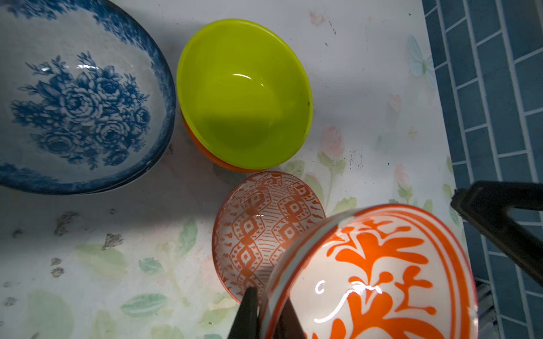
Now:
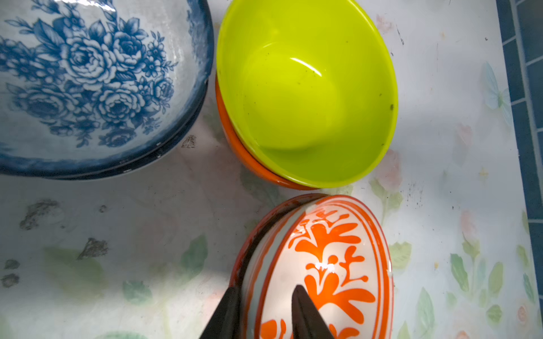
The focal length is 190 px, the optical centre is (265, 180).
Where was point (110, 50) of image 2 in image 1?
[95, 92]
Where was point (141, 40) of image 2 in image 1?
[117, 81]
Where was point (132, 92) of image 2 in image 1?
[118, 121]
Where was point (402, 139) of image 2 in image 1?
[341, 116]
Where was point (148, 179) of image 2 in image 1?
[142, 184]
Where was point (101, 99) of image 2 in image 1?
[97, 131]
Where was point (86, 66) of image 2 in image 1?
[79, 108]
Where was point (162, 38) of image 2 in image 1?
[134, 78]
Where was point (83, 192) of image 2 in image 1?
[95, 202]
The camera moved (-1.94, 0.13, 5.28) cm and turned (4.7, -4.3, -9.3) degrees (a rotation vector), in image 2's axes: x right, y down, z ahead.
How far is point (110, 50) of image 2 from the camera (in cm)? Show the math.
Same point in image 1: (95, 92)
Lens distortion: small, but non-square pixels can throw off triangulation
Depth ≈ 11.7 cm
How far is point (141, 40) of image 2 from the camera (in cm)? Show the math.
Same point in image 1: (117, 81)
Lens distortion: small, but non-square pixels can throw off triangulation
Depth ≈ 11.8 cm
